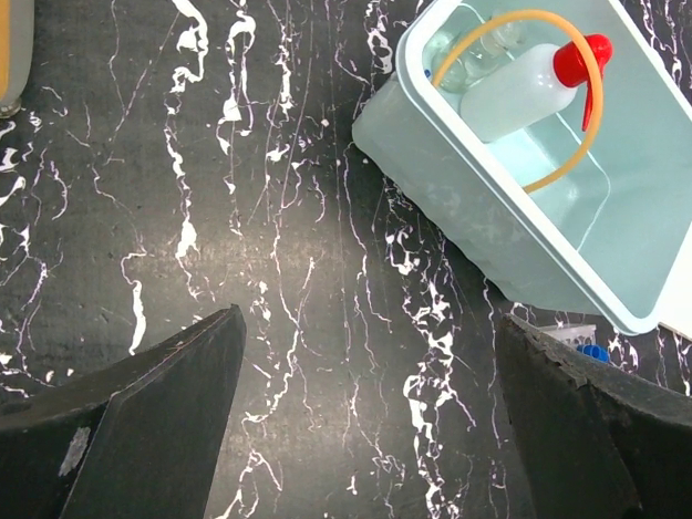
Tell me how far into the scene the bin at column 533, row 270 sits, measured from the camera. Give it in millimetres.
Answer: Depth: 384 millimetres.
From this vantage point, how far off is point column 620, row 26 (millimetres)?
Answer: It's 379 millimetres away.
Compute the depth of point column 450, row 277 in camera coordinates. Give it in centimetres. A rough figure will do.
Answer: It's 46 centimetres away.
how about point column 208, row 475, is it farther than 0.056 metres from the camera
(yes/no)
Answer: Yes
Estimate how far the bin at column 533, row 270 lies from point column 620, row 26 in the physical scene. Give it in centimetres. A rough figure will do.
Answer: Best guess: 21 centimetres.
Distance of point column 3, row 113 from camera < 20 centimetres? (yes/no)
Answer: No
